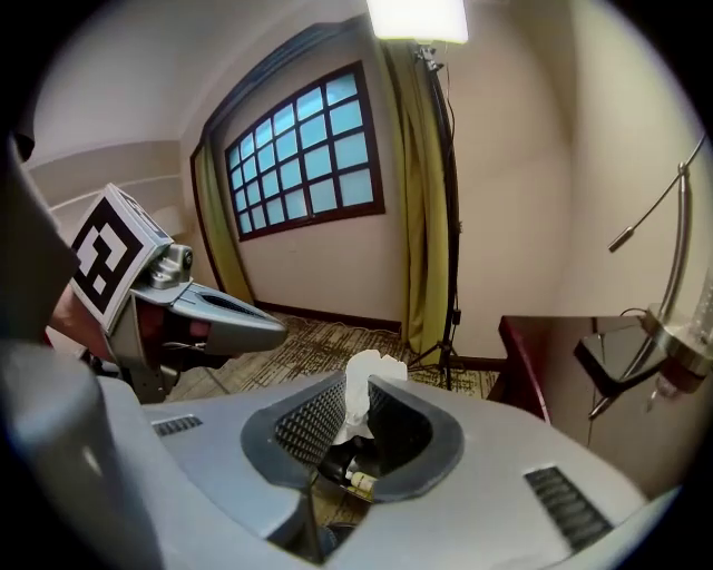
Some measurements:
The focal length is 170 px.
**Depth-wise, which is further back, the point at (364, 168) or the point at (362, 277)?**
That's the point at (362, 277).

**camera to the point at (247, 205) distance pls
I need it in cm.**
It's roughly 150.7 cm from the lens.

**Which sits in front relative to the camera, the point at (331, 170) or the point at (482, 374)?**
The point at (482, 374), it seems.

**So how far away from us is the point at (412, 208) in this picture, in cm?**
That's 78.7 cm.

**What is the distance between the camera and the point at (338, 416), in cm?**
Approximately 8.9 cm.

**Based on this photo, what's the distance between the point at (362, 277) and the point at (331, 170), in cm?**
Just about 81.6 cm.

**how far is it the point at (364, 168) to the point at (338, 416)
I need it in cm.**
Around 121.6 cm.

